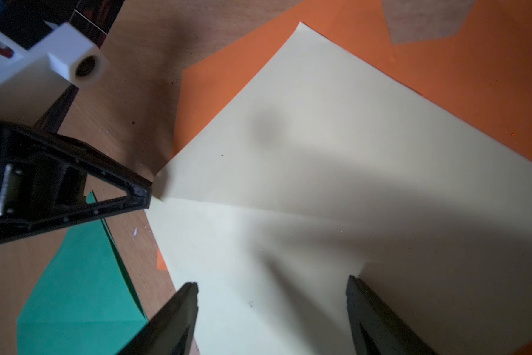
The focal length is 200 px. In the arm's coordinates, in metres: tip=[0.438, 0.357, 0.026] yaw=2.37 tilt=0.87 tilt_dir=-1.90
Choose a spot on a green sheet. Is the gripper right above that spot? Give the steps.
Green sheet: at (82, 316)
Spot straight below the gripper: (284, 285)
Offset right in the image ≈ -0.216 m
Offset up in the image ≈ -0.045 m
Image right, in the arm's axes = (cos(yaw), sin(yaw)) = (cos(2.37), sin(2.37)) = (-0.717, 0.697)
Image up, in the arm's axes = (-sin(yaw), cos(yaw)) = (-0.697, -0.717)
Move = offset right · image right + offset up · image up = -0.216 · (-0.717, 0.697) + (-0.045) · (-0.697, -0.717) = (0.186, -0.118) m
Goal = tip + move = (0.438, 0.357) + (0.186, -0.118) = (0.624, 0.239) m
Length of the move = √(0.186² + (-0.118)²) = 0.220 m
Lined up (within 0.02 m)? 0.220 ≥ 0.02, so no
